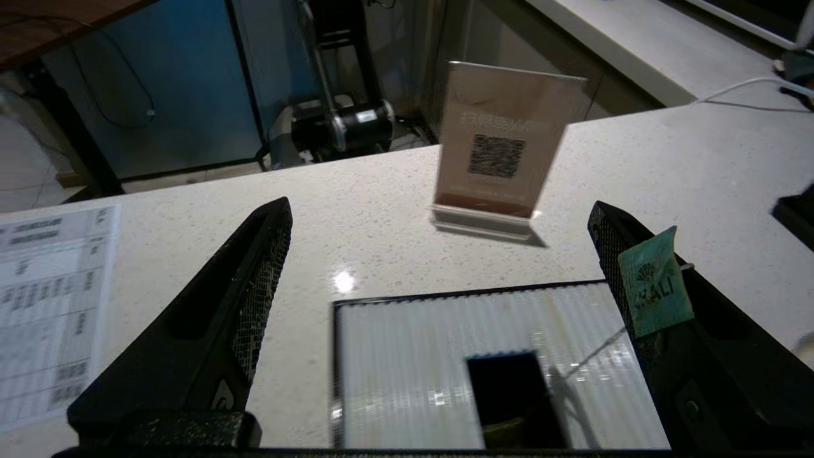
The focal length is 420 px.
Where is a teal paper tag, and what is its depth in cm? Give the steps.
Position in the image: (659, 304)
Endpoints: (646, 240), (665, 327)
Size in the image = sqrt((665 - 646)^2 + (327 - 240)^2) = 89 px
Physical size ≈ 2.0 cm
Distance from the camera = focal length * physical size / size in the image = 420 * 2.0 / 89 = 9.4 cm
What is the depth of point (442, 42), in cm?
151.0
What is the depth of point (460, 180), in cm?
39.9
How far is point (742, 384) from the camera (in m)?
0.070
